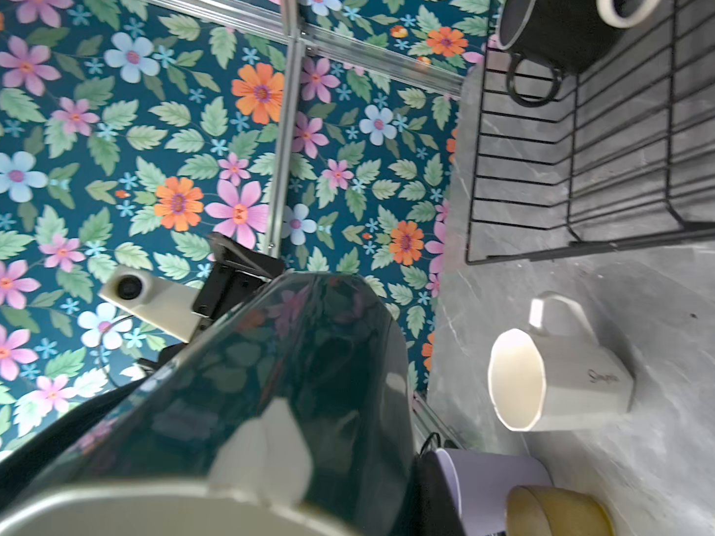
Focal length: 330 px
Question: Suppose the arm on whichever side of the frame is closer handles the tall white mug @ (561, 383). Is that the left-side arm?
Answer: No.

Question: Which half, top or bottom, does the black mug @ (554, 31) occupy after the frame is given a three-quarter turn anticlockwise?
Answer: Bottom.

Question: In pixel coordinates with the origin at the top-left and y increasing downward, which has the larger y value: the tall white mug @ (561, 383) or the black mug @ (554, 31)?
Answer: The tall white mug.

